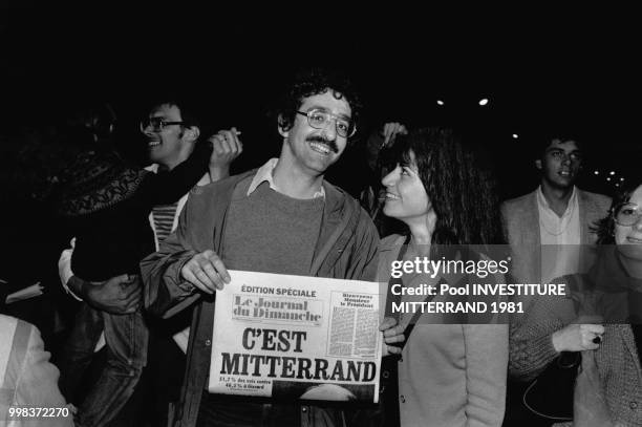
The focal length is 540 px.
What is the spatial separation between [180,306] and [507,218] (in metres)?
3.48

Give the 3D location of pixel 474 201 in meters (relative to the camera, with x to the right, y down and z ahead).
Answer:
(0.70, -0.05, 2.44)

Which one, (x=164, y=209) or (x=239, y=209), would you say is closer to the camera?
(x=239, y=209)

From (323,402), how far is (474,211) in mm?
1064

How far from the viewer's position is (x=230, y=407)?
2.22 meters

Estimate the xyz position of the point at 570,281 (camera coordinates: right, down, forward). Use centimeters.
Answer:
(130, 36, 281)

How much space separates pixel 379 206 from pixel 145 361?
5.51ft

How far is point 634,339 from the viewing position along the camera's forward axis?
2316 mm

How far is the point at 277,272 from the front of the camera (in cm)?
237

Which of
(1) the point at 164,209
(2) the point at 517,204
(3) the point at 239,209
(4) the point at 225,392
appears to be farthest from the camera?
(2) the point at 517,204

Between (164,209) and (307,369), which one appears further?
(164,209)

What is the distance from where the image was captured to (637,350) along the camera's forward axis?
90.4 inches

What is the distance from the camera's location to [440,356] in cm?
220

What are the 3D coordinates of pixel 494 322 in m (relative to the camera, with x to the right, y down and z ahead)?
(0.67, 0.42, 2.09)

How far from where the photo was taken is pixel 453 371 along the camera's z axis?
7.15 ft

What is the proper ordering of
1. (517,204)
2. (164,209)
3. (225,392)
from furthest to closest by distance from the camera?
(517,204), (164,209), (225,392)

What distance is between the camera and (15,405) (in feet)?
5.36

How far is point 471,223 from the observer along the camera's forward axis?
2414mm

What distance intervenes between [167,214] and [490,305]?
2.04 metres

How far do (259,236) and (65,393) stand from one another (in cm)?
169

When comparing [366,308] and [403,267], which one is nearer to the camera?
[366,308]

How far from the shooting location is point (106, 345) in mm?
3277

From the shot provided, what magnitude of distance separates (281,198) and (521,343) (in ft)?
4.28
